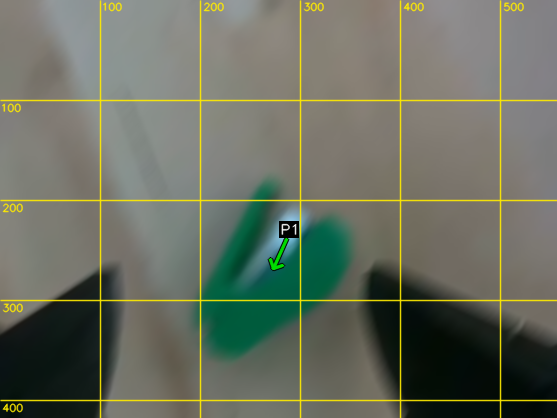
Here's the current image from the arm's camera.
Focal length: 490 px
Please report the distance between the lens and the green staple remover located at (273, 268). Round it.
approximately 11 centimetres

